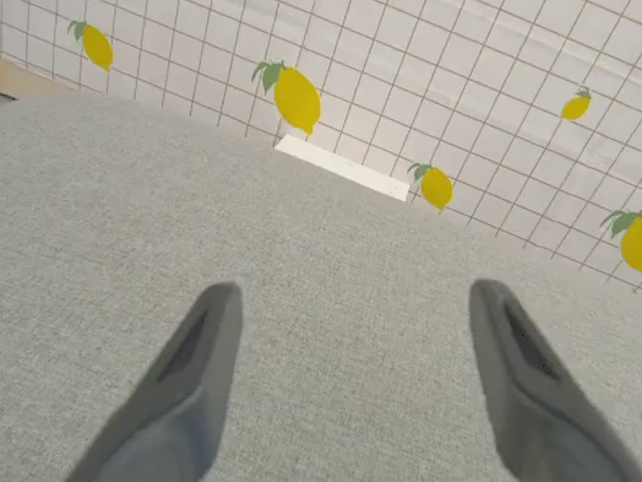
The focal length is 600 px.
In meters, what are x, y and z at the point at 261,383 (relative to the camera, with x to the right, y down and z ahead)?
(-0.026, 0.061, 0.259)

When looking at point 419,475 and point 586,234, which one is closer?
point 419,475

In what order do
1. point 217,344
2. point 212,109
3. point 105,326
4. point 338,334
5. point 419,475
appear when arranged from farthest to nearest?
point 212,109, point 338,334, point 105,326, point 419,475, point 217,344

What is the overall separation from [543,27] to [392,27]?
0.671 ft

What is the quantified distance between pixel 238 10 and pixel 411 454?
797mm

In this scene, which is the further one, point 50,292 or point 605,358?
point 605,358

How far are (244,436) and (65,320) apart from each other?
0.313 ft

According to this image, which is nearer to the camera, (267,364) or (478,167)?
(267,364)

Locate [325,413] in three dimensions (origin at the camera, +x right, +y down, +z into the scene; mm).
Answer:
(2, 74, 254)

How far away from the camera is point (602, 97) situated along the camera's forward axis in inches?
32.75

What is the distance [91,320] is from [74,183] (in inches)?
4.59

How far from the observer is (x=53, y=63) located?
40.29 inches

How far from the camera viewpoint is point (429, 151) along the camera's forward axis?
0.935 metres

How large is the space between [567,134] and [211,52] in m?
0.552

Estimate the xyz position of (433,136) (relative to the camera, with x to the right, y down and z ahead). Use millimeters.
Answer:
(172, -161, 921)

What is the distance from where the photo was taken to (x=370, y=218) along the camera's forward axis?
0.408 m

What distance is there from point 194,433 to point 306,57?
0.878m

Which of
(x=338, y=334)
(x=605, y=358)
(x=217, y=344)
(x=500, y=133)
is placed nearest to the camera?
(x=217, y=344)

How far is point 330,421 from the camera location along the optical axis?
25.1 centimetres

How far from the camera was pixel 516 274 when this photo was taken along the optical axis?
1.338ft

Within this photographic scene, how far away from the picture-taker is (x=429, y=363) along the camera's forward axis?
0.974 ft

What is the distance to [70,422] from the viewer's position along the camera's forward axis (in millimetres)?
221

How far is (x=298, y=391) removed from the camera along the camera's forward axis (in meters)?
0.260
